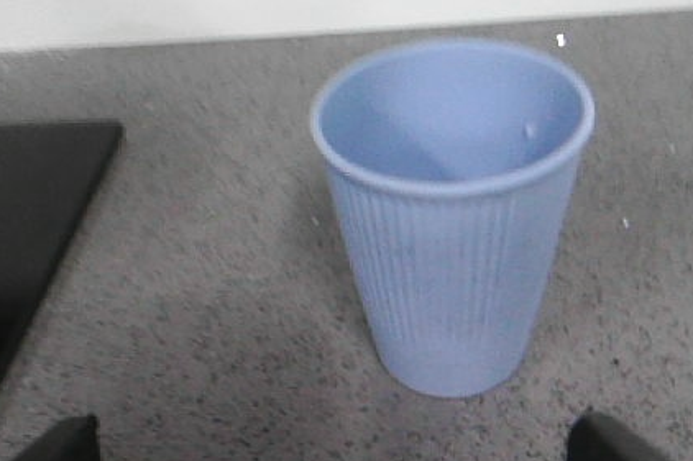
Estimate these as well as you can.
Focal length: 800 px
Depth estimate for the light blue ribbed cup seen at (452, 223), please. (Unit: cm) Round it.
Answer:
21
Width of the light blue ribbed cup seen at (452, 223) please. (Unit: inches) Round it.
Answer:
3
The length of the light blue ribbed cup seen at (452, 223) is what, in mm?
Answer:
114
